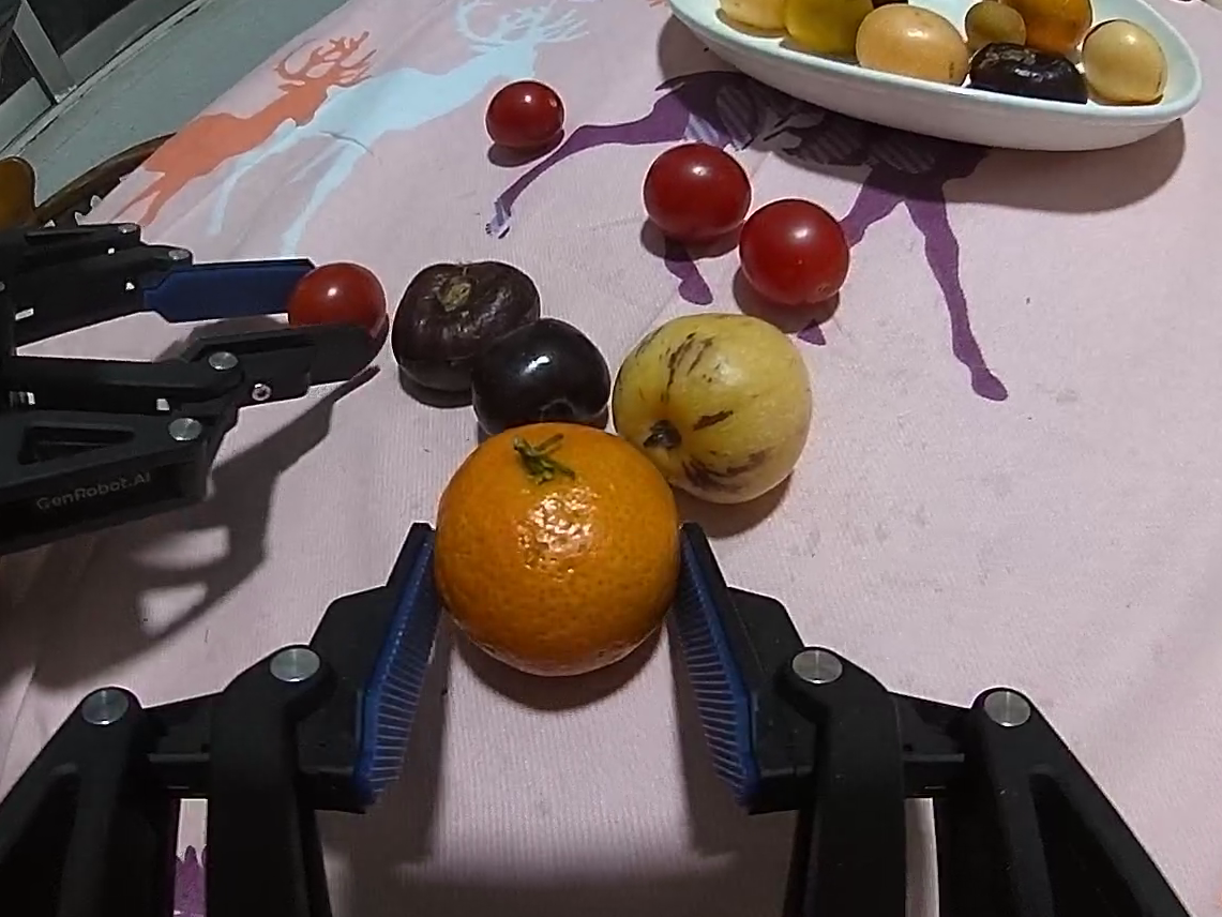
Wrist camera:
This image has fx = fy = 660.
1. If this photo were flipped top to bottom, would the yellow speckled fruit located at (711, 408) appear to the left or right of the dark wrinkled fruit located at (465, 322)?
right
2. Judging sizes from this photo as if everything were the same distance away, would you underestimate or overestimate the size of the dark plum located at (542, 374) relative to the orange located at (558, 547)?
underestimate
3. Starting a slow upward pan at the bottom of the picture, which would a viewer see before the other: the dark wrinkled fruit located at (465, 322) or the orange located at (558, 547)?
the orange
4. Suppose you skip the dark wrinkled fruit located at (465, 322) except when it is nearer the camera than the orange located at (558, 547). Do you skip the dark wrinkled fruit located at (465, 322)?
yes
